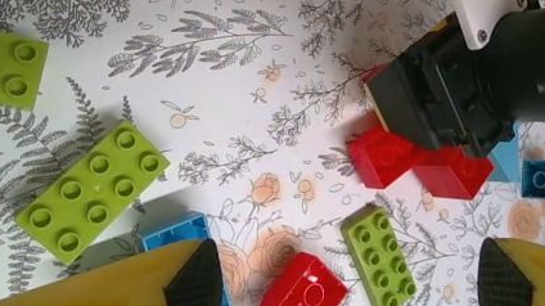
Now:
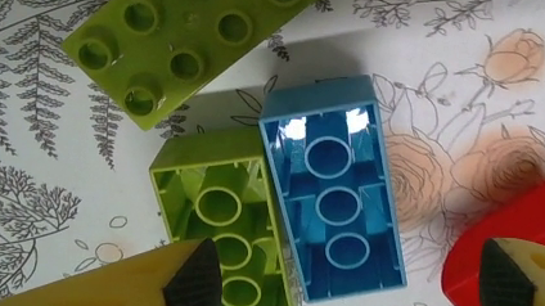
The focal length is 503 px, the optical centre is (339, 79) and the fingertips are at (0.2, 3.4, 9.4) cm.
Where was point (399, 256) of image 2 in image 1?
out of view
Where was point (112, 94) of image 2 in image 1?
[47, 245]
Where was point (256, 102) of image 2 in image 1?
[126, 243]
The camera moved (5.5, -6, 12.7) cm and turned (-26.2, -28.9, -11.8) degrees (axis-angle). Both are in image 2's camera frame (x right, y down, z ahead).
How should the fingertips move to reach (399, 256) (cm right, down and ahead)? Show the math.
Match in image 1: out of view, so can't triangulate
Estimated depth ≈ 14.6 cm
Right of the camera = (x − centre x) × depth / focal length = (399 − 339) × 14.6 / 503 = 1.7 cm
Down from the camera = (y − centre y) × depth / focal length = (256 − 79) × 14.6 / 503 = 5.1 cm
From the fingertips = (right, down, depth) − fingertips = (1.7, 5.1, 14.6) − (0.2, 3.4, 9.4) = (1.5, 1.7, 5.2) cm
Would the fingertips close on that exact spot? no
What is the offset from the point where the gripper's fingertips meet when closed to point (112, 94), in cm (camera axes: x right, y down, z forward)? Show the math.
Match in image 1: (47, 245)
Lens distortion: small
With the camera's turn undone = (47, 245) rotated by (26.2, 28.9, 11.8) degrees = (332, -30)
Disparity in x = 332 − 112 = 220 px
Pixels from centre = 332 − 339 = -7 px
Depth = (focal length × move right − pixels from centre × move ahead) / disparity = (503 × 5.5 − (-7) × 12.7) / 220 = (2766.5 − (-88.9)) / 220 = 2855.4 / 220 = 13.0 cm
Right of the camera = (x − centre x) × depth / focal length = (112 − 339) × 13.0 / 503 = -5.9 cm
Down from the camera = (y − centre y) × depth / focal length = (94 − 79) × 13.0 / 503 = 0.4 cm
From the fingertips = (right, down, depth) − fingertips = (-5.9, 0.4, 13.0) − (0.2, 3.4, 9.4) = (-6.1, -3.0, 3.6) cm
Would the fingertips close on that exact spot? no
